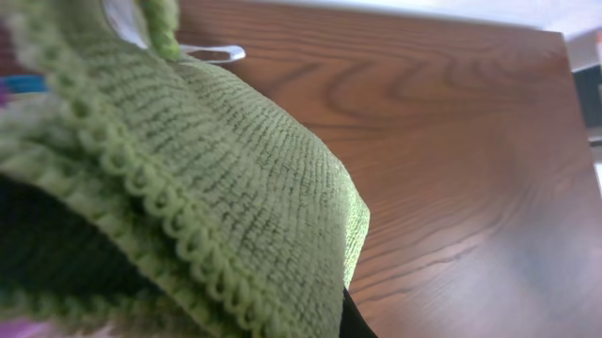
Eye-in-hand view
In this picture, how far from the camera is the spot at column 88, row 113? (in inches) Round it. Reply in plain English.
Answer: From the viewpoint of this photo, the spot at column 88, row 113 is 2 in away.
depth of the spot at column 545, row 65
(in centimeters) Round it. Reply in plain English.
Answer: The spot at column 545, row 65 appears at a camera distance of 69 cm.
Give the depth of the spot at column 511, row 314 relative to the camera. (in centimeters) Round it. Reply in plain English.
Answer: In camera coordinates, the spot at column 511, row 314 has a depth of 48 cm.
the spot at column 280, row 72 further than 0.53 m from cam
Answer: no
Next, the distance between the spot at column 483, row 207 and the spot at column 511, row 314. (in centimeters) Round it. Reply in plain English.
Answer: From the spot at column 483, row 207 to the spot at column 511, row 314 it is 18 cm.
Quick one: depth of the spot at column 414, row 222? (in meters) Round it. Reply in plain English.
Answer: The distance from the camera to the spot at column 414, row 222 is 0.39 m.
